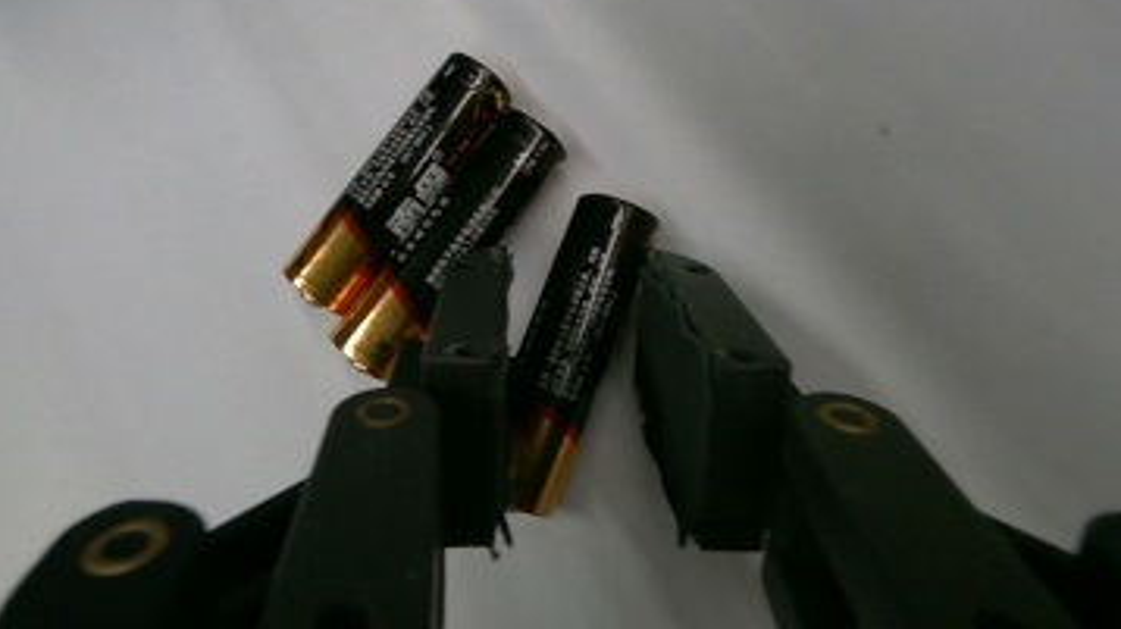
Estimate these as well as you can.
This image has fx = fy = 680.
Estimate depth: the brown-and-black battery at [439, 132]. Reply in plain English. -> The depth of the brown-and-black battery at [439, 132] is 4.4 inches.
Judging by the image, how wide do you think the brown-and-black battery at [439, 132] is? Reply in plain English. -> The breadth of the brown-and-black battery at [439, 132] is about 0.5 inches.
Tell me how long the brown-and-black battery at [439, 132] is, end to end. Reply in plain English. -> Tip to tip, the brown-and-black battery at [439, 132] measures about 1.9 inches.
